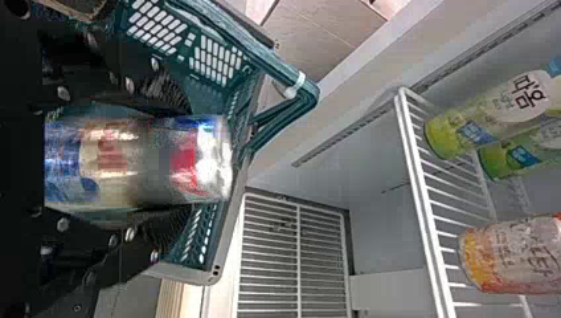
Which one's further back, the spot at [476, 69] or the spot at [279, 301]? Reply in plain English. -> Comparing the spot at [279, 301] and the spot at [476, 69], the more distant object is the spot at [279, 301].
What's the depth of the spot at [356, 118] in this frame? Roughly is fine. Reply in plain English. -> The depth of the spot at [356, 118] is 47 cm.
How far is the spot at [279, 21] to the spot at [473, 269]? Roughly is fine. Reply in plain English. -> The straight-line distance between the spot at [279, 21] and the spot at [473, 269] is 108 cm.
